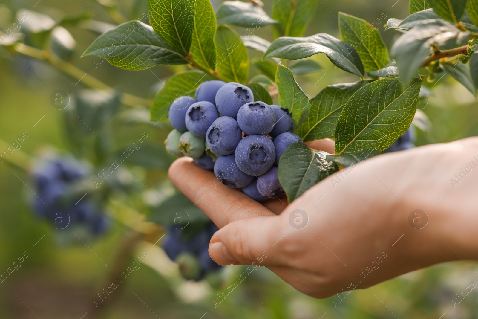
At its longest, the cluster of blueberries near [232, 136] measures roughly 59 millimeters.
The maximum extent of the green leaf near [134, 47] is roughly 40 millimeters.
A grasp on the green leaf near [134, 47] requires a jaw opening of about 20 millimeters.
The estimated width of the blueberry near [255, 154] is 16 millimeters.
